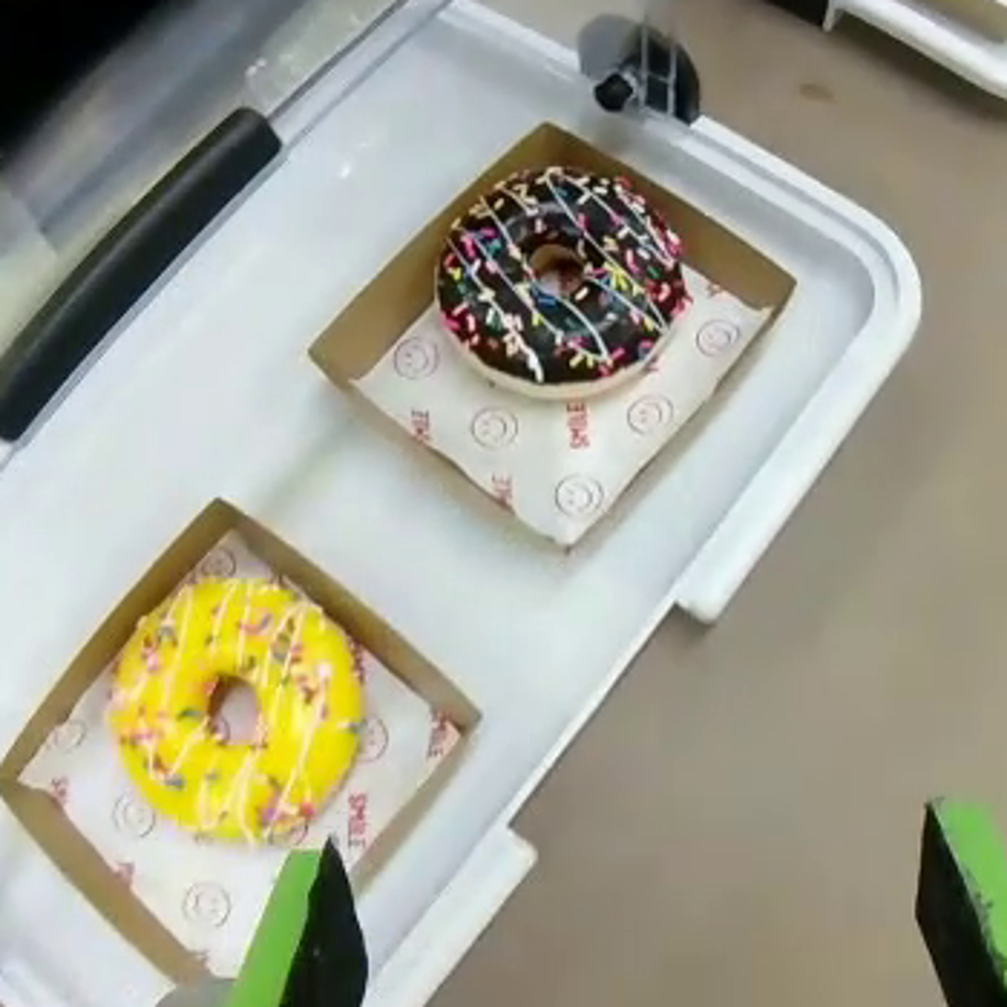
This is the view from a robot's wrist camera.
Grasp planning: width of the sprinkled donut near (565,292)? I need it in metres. That'd be about 0.090 m.
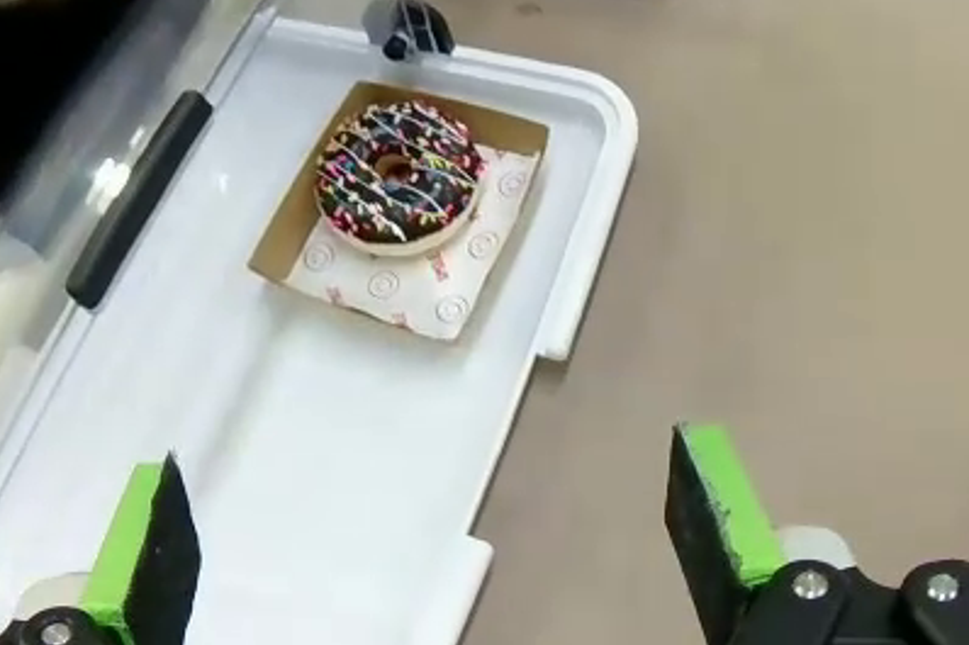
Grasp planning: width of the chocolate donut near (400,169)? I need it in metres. That'd be about 0.092 m.
